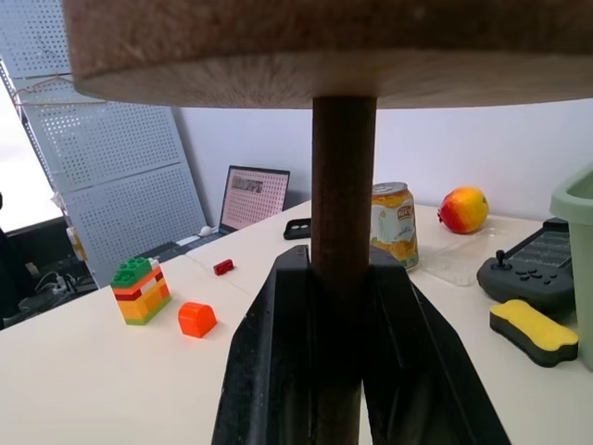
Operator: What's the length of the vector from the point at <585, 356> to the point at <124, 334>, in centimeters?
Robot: Around 50.3 centimeters.
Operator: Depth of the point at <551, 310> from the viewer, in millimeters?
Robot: Around 345 millimeters.
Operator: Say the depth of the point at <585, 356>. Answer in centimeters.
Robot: Around 29.8 centimeters.
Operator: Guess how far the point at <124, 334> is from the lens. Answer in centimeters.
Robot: Around 48.5 centimeters.
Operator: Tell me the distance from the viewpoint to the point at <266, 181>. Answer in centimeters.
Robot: Around 105.3 centimeters.
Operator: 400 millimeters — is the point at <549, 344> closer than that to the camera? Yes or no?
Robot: Yes.
